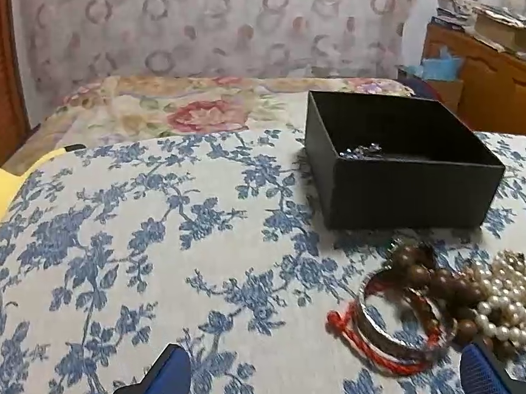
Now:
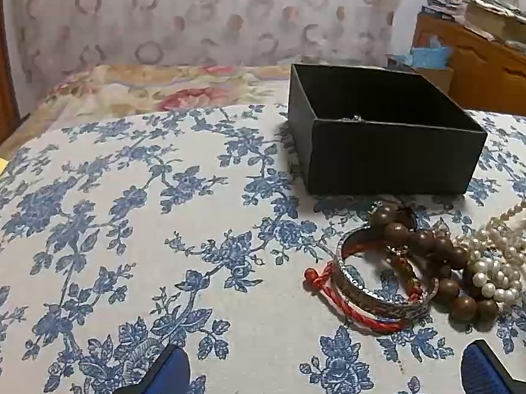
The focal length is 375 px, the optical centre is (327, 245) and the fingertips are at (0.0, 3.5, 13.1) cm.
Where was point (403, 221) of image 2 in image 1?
[423, 261]
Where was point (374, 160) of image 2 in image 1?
[395, 197]
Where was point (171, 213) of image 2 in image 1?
[191, 249]
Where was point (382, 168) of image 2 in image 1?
[401, 203]
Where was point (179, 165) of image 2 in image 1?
[196, 195]
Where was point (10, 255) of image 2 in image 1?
[27, 288]
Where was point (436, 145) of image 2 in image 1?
[455, 180]
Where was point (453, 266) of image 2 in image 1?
[472, 306]
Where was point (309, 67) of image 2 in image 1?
[327, 95]
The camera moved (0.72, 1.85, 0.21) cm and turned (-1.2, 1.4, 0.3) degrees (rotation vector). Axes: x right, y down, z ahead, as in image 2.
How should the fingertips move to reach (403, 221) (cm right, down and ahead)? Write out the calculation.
Match in image 1: (423, 261)
Lens distortion: small
Corrected for the turn = (423, 261) rotated by (1.2, -1.4, -0.3) degrees = (413, 253)
Parallax in y = 253 - 221 = 32 px
Pixels from centre = 253 - 245 = 8 px
Depth = (focal length * move down - pixels from centre * move ahead) / parallax = (375 * 1.85 - 8 * 0.21) / 32 = (693.75 - 1.68) / 32 = 692.07 / 32 = 21.6 cm
Right of the camera = (x - centre x) * depth / focal length = (403 - 327) * 21.6 / 375 = 4.4 cm
Down from the camera = (y - centre y) * depth / focal length = (221 - 245) * 21.6 / 375 = -1.4 cm
From the fingertips = (right, down, depth) - fingertips = (4.4, -1.4, 21.6) - (0.0, 3.5, 13.1) = (4.4, -4.9, 8.5) cm
Would closing now pinch that exact spot? no
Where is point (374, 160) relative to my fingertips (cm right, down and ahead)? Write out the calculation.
Match in image 1: (395, 197)
Lens distortion: small
Corrected for the turn = (395, 197) rotated by (1.2, -1.4, -0.3) degrees = (385, 189)
Parallax in y = 189 - 160 = 29 px
Pixels from centre = 189 - 245 = -56 px
Depth = (focal length * move down - pixels from centre * move ahead) / parallax = (375 * 1.85 - (-56) * 0.21) / 29 = (693.75 - (-11.76)) / 29 = 705.51 / 29 = 24.3 cm
Right of the camera ≈ 3.2 cm
Down from the camera ≈ -5.6 cm
From the fingertips = (right, down, depth) - fingertips = (3.2, -5.6, 24.3) - (0.0, 3.5, 13.1) = (3.2, -9.1, 11.2) cm
Would closing now pinch that exact spot? no
